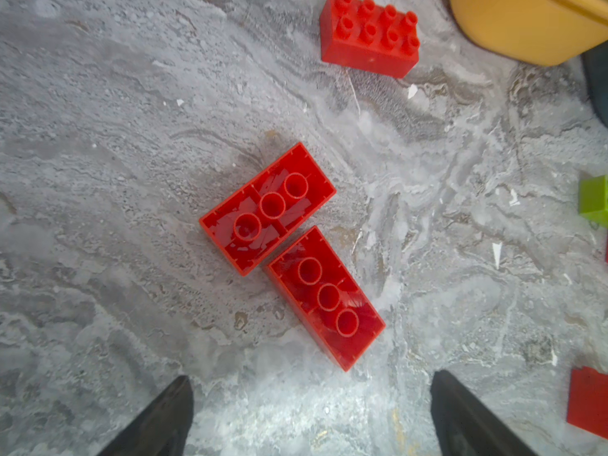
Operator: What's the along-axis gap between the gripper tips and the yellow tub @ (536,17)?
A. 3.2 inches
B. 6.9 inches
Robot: B. 6.9 inches
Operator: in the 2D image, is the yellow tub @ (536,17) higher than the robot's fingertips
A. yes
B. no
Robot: A. yes
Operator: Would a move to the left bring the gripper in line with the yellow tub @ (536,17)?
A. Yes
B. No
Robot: B. No
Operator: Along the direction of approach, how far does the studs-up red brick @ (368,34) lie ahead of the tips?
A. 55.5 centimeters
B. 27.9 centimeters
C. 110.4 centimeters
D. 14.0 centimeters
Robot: D. 14.0 centimeters
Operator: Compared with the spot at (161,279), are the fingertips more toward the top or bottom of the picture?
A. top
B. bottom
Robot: B. bottom
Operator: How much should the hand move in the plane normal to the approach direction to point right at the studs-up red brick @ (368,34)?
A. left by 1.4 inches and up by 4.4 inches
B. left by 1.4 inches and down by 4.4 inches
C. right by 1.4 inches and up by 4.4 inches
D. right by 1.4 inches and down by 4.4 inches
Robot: C. right by 1.4 inches and up by 4.4 inches
